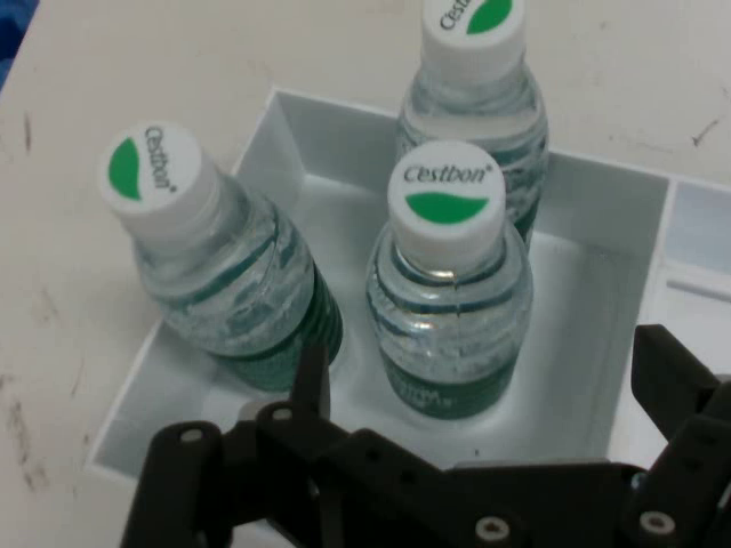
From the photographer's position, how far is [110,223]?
0.418m

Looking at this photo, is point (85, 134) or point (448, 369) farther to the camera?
point (85, 134)

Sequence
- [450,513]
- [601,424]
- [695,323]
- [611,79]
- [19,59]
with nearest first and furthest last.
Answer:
[450,513], [601,424], [695,323], [611,79], [19,59]

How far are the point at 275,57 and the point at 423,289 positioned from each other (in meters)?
0.296

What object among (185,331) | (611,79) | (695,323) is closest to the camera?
(185,331)

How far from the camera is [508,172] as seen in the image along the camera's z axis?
0.251 m

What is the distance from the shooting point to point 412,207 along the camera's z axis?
0.608 feet

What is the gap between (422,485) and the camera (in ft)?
0.335

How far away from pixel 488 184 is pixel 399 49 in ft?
0.947

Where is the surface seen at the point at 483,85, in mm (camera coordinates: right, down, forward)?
(37, -59, 218)

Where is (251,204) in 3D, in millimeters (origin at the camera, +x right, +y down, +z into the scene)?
(-39, -23, 233)

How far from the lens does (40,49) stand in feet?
1.597

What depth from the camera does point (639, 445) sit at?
1.057ft

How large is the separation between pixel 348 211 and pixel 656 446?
0.654ft

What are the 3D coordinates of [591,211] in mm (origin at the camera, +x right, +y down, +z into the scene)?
(110, -30, 341)

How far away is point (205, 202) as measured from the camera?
205mm

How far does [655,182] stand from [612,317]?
3.05 inches

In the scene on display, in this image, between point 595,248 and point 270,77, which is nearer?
point 595,248

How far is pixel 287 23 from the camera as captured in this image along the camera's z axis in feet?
1.536

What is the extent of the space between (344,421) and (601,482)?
0.243m

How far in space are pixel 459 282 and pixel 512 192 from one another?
68mm

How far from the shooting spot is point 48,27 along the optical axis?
495 millimetres
